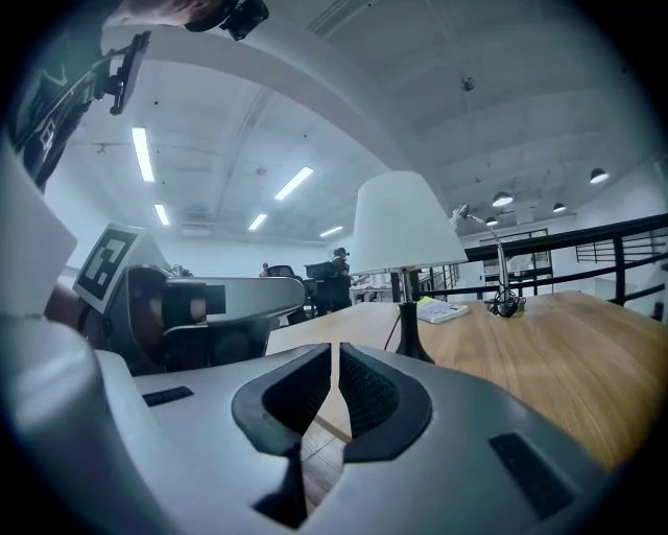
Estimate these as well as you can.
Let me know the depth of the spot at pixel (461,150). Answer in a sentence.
The distance from the camera to the spot at pixel (461,150) is 2.60 meters.
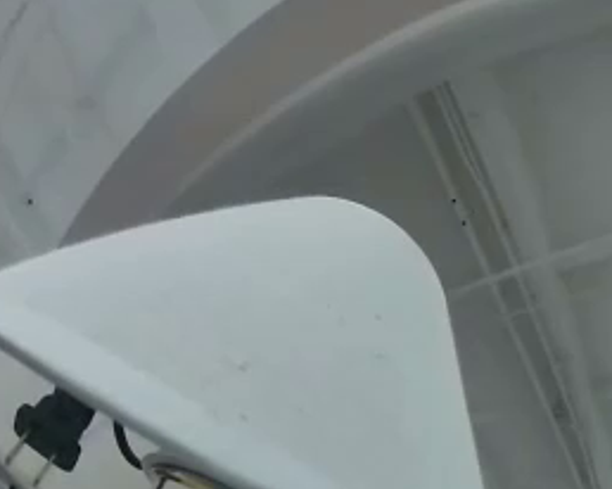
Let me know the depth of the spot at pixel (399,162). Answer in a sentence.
The distance from the camera to the spot at pixel (399,162) is 2.15 meters.
